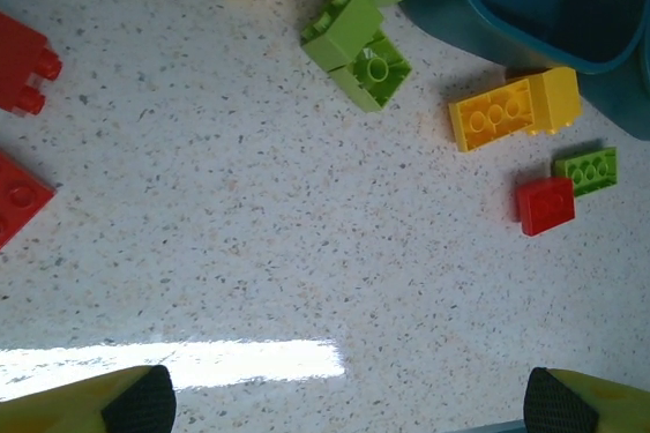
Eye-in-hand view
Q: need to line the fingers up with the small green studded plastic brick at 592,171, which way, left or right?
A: Right
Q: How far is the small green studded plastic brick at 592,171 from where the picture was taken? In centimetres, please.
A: 35.7 centimeters
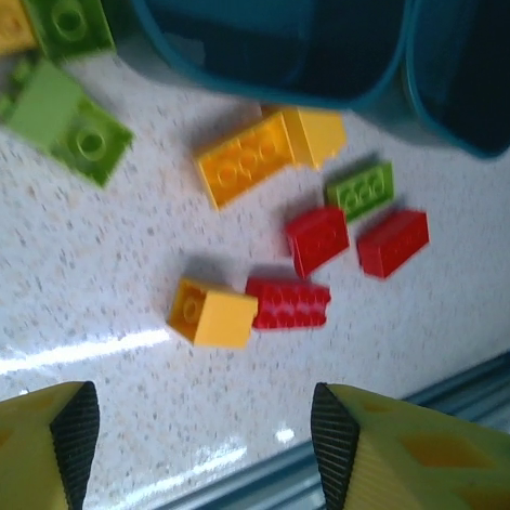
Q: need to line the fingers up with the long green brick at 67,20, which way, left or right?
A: Left
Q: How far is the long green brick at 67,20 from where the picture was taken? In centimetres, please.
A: 17.7 centimeters
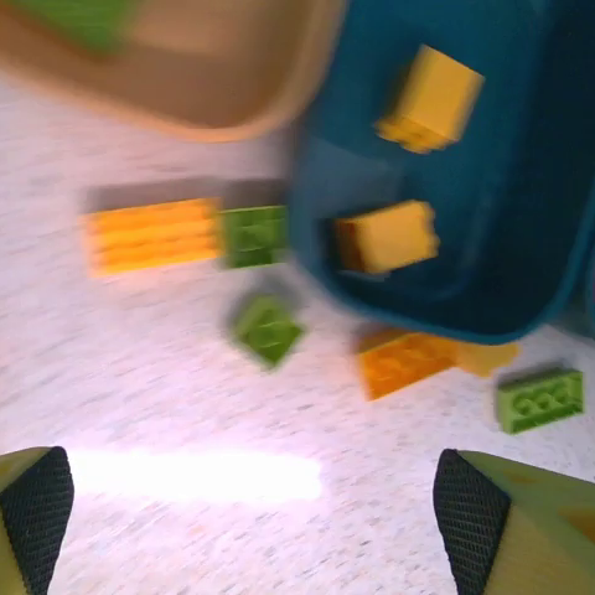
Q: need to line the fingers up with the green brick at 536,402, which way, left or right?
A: Right
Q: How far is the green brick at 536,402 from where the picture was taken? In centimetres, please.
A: 32.9 centimeters
